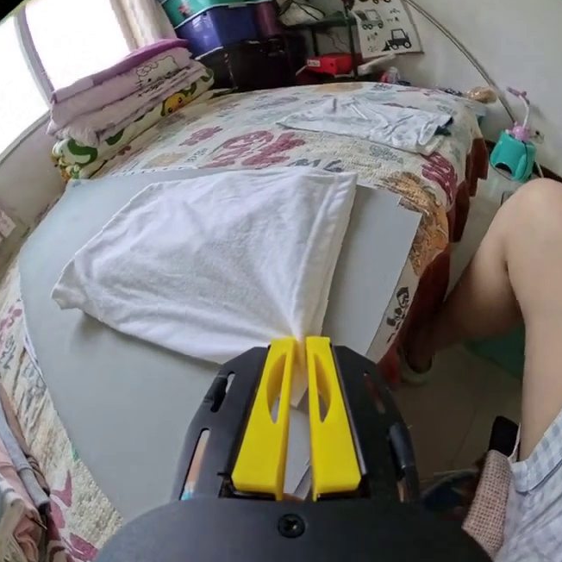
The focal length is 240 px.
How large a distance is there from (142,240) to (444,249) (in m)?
0.490

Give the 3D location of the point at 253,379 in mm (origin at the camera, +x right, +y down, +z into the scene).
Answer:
(-11, 38, 88)

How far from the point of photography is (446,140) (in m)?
0.462

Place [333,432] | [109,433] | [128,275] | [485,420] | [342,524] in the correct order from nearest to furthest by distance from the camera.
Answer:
1. [342,524]
2. [333,432]
3. [109,433]
4. [128,275]
5. [485,420]

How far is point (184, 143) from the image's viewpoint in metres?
0.744

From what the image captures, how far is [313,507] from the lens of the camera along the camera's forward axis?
0.039 m

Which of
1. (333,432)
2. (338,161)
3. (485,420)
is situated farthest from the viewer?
(485,420)

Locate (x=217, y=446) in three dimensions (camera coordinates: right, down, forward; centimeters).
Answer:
(-2.1, 5.0, 6.1)

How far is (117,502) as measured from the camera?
13.7 cm

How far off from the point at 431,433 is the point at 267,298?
721mm

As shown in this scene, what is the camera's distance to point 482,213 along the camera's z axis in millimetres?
1008

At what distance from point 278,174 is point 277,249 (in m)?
0.152

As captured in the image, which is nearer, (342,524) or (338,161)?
(342,524)

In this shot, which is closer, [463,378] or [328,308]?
[328,308]

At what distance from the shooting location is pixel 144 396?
19.9 cm

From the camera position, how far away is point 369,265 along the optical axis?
236mm

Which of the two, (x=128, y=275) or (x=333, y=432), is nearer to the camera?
(x=333, y=432)

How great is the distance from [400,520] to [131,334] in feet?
0.942

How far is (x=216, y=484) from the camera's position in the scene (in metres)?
0.049

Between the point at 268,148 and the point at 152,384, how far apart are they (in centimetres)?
53.0

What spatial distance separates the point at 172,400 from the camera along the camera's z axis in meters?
0.190

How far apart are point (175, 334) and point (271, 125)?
65.1 cm

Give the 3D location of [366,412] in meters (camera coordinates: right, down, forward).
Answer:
(0.030, 0.044, 0.071)
